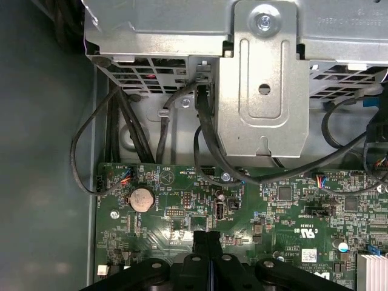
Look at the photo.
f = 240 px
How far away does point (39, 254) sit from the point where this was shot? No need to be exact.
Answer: 13 centimetres
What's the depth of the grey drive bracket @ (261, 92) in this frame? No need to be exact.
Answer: 13 centimetres
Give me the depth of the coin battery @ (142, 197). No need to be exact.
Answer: 20 centimetres
